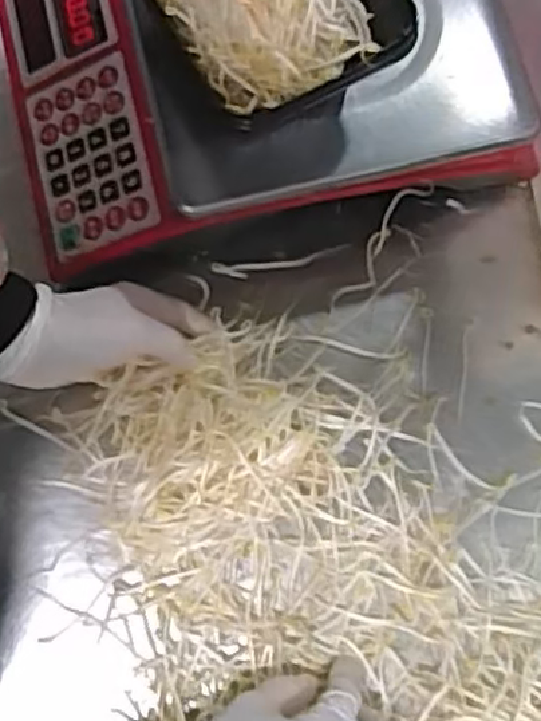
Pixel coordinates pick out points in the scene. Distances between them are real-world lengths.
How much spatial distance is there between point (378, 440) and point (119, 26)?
309 mm

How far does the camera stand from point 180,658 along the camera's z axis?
545mm

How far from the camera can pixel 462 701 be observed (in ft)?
1.81

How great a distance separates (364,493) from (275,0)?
0.30 m

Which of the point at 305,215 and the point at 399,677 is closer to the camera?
the point at 399,677

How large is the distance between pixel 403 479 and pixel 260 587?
0.376 feet

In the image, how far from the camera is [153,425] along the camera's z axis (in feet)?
1.83

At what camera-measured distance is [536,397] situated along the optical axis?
60.5cm

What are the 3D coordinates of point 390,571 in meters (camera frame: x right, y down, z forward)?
(0.073, 0.129, 0.562)

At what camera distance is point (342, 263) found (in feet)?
2.01

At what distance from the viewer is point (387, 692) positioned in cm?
55.0

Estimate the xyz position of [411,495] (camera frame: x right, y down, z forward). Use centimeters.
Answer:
(9.0, 8.5, 58.1)

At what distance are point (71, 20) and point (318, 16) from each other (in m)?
0.18

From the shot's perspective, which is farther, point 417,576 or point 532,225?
point 532,225

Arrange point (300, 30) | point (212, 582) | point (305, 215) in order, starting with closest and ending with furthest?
point (300, 30)
point (212, 582)
point (305, 215)

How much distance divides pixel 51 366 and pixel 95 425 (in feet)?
0.28

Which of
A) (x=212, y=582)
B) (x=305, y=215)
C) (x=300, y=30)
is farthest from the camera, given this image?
(x=305, y=215)

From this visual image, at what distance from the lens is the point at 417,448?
588 mm

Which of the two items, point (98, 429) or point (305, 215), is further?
point (305, 215)

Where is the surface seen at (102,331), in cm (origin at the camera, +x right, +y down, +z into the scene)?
(-9.3, -1.6, 48.6)

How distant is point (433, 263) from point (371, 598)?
22.6 centimetres

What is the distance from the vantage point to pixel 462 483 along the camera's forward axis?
0.58 metres

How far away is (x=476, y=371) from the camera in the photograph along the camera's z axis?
23.80 inches
